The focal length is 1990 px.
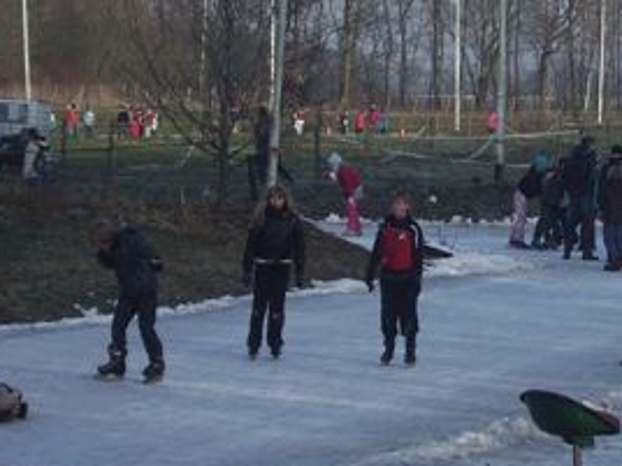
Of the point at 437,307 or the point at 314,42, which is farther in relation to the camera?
the point at 314,42

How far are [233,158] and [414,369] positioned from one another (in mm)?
15176

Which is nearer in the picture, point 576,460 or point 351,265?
point 576,460

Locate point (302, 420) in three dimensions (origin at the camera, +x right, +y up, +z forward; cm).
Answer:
(-6, -151, 1612)

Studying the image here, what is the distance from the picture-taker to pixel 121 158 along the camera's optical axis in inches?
2062

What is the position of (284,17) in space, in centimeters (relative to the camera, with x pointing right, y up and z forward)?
(-42, 335, 3096)

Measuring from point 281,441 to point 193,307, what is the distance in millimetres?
8813

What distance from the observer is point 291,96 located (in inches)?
1571

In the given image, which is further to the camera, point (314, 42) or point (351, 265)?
point (314, 42)

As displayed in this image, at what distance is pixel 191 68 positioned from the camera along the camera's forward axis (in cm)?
3524

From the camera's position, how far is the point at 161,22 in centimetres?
4240

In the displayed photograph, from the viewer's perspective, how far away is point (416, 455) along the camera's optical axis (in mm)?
14517

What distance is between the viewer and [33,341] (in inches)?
797

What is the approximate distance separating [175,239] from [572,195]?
761 centimetres

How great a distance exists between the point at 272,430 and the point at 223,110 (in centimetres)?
1583

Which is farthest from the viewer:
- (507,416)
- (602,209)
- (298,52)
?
(298,52)

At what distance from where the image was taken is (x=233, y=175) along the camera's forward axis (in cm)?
4576

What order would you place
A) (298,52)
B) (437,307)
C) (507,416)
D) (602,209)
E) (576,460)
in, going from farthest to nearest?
1. (298,52)
2. (602,209)
3. (437,307)
4. (507,416)
5. (576,460)

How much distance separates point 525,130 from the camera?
73.5 metres

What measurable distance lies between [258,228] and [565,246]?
13774 millimetres

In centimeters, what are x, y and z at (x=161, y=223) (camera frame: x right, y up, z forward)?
(-207, 13, 2796)

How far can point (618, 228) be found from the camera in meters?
29.5

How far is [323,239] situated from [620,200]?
448 centimetres
